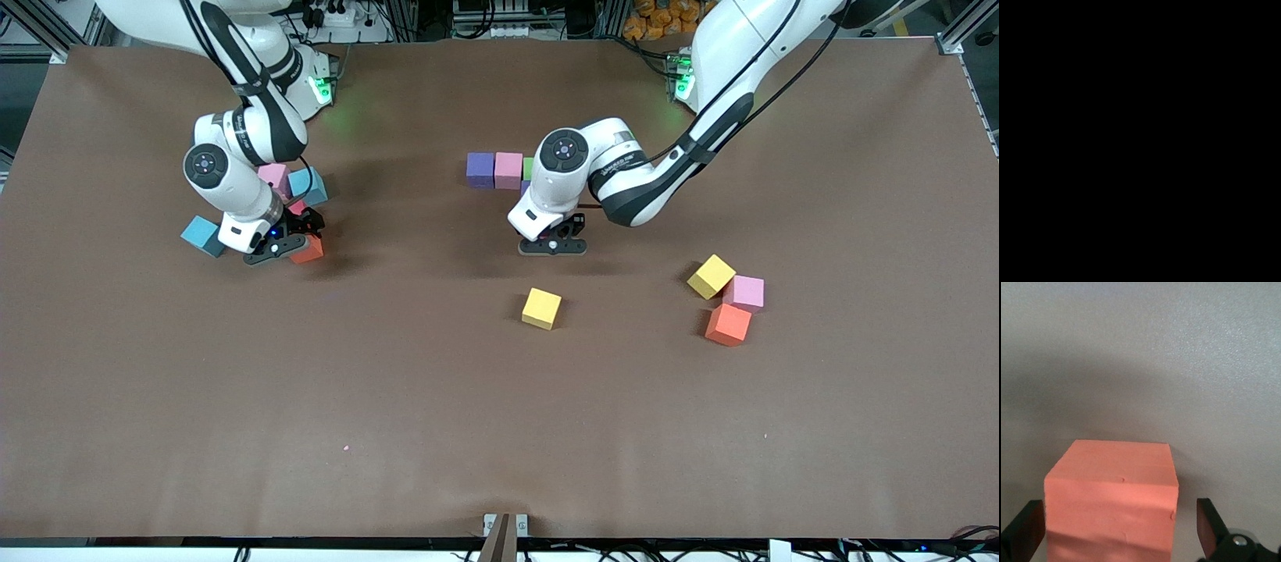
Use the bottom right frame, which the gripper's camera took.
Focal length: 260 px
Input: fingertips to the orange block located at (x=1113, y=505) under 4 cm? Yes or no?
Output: no
